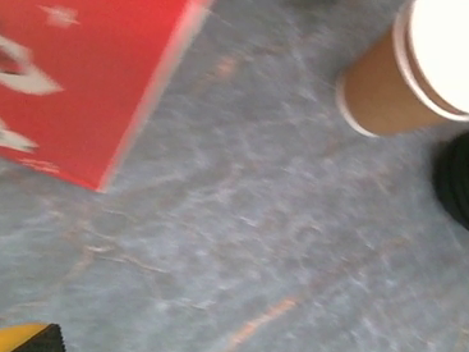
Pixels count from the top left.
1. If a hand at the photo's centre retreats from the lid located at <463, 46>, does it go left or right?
Left.
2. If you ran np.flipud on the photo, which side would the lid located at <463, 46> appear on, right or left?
Right.
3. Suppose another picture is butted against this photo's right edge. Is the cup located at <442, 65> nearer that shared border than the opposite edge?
Yes.
